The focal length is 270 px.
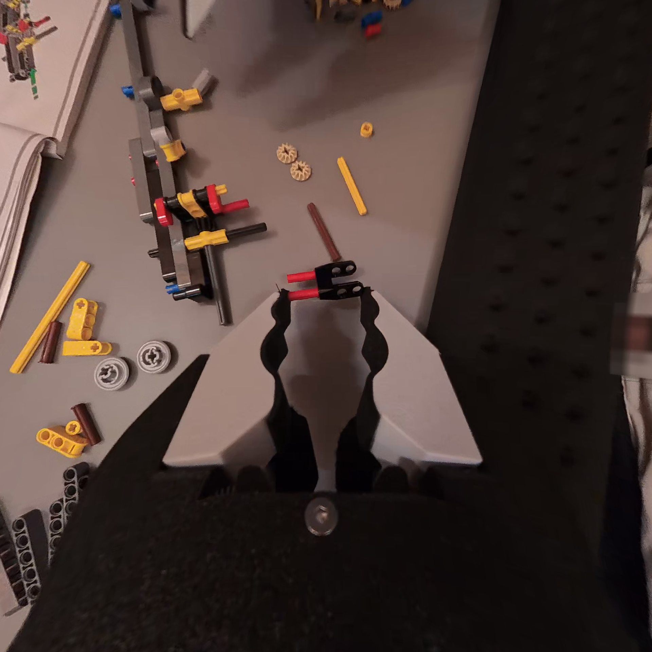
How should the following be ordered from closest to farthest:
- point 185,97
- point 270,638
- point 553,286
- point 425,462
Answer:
point 270,638 < point 425,462 < point 553,286 < point 185,97

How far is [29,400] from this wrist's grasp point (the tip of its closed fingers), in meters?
0.176

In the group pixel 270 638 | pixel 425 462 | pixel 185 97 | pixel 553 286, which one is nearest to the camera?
pixel 270 638

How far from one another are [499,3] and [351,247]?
207 mm

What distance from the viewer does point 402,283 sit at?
164 millimetres

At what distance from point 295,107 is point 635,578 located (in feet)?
1.284

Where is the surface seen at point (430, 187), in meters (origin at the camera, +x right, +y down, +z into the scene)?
(0.066, -0.087, 0.172)

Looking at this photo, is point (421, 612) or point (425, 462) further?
point (425, 462)

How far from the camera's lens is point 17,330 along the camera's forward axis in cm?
15.9

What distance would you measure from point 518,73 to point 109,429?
0.311 metres

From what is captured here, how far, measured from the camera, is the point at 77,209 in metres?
0.169

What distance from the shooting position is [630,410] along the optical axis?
0.604ft

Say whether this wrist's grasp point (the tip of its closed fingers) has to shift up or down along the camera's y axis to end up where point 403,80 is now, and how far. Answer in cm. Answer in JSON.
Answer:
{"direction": "up", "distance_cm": 14.9}

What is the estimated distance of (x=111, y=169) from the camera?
0.173 m

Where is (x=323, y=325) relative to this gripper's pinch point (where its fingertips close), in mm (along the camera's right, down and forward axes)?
(-2, 14, 8)

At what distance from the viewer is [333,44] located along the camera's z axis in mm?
185

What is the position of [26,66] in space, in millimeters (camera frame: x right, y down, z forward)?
(-194, -168, 177)

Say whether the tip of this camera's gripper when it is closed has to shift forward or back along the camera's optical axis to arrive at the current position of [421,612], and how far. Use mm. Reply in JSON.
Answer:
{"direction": "back", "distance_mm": 113}

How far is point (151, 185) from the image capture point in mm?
164

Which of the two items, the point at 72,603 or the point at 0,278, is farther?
the point at 0,278

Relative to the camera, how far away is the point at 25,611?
0.140 metres

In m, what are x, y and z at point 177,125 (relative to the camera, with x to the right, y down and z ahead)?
(-0.096, -0.130, 0.177)

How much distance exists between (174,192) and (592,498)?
0.885 feet

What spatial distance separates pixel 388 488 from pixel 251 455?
32mm

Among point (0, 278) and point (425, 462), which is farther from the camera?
point (0, 278)

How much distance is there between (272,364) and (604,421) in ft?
0.532

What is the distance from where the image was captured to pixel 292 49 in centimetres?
18.5
